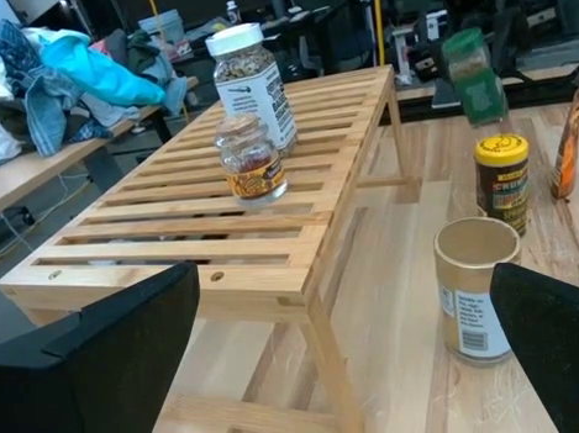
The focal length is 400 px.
[request] To hold on to the tan-lidded jar seen at (475,242) with a single half-width crop, which side should I cut away, left or right?
[reply] left
[request] Camera's-eye view: which sideways move, left or right, would risk hitting the yellow-lidded jar seen at (500,149)?
[reply] right
[request] Answer true or false: in the wrist camera view, the gripper is to the left of the yellow-lidded jar seen at (500,149).
[reply] true
